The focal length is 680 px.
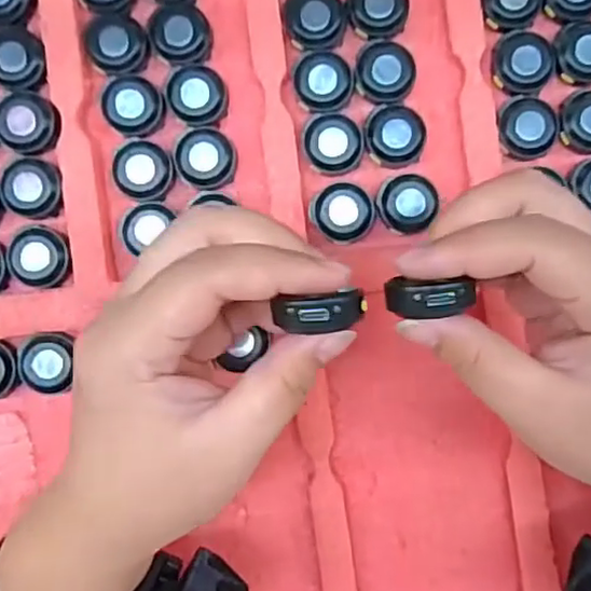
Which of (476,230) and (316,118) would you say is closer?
(476,230)

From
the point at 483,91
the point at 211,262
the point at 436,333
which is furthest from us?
the point at 483,91

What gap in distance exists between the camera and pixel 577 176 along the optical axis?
0.324 m

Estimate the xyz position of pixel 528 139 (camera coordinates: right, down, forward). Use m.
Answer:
(0.113, -0.075, 0.322)

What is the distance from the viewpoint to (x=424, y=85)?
1.119ft

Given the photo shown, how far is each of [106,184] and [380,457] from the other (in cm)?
19.2

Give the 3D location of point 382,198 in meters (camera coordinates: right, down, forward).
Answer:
(0.043, -0.047, 0.328)

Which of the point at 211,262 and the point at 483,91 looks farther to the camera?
the point at 483,91

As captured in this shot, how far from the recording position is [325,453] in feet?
1.086

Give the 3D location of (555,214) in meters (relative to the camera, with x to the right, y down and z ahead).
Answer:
(0.084, -0.026, 0.215)

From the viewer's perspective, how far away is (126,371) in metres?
0.202

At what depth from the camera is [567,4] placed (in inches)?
12.78

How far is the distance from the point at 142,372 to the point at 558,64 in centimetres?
25.3

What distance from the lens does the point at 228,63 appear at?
1.118ft

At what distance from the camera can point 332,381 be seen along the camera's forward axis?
13.36 inches

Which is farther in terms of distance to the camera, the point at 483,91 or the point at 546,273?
the point at 483,91

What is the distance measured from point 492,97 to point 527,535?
0.213 m

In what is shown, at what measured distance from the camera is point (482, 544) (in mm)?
336

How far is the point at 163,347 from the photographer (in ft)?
0.666

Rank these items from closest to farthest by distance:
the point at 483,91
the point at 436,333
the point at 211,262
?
the point at 211,262 → the point at 436,333 → the point at 483,91

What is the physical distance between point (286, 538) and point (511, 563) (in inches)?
4.42

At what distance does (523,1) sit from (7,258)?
0.277 metres

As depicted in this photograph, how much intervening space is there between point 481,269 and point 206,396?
0.094 meters
